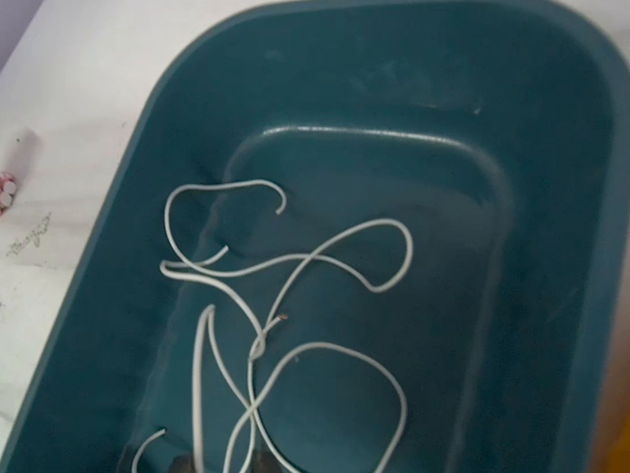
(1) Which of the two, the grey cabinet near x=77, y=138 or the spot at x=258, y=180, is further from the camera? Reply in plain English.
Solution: I'd need a view that shows the grey cabinet, and this one doesn't.
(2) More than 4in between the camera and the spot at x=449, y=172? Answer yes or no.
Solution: Yes.
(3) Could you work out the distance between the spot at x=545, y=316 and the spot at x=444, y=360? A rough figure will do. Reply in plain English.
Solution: As the crow flies, the spot at x=545, y=316 to the spot at x=444, y=360 is 2in.
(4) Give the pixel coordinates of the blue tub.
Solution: x=623, y=97
